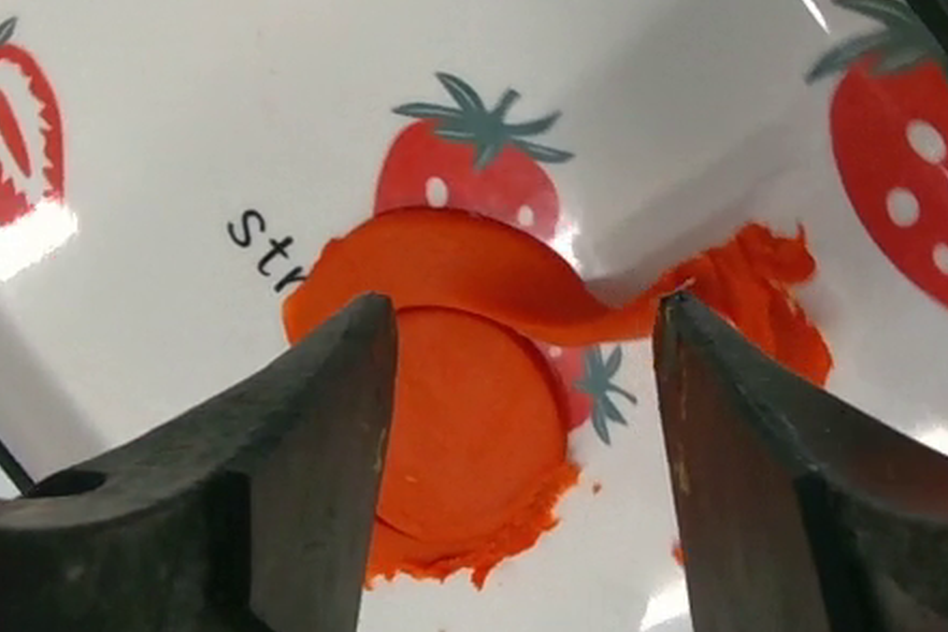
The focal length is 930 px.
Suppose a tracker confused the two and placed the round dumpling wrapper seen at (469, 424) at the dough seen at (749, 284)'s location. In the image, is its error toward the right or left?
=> right
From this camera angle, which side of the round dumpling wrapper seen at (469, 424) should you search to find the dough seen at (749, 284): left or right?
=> right
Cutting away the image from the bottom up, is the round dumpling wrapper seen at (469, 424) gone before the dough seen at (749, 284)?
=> yes
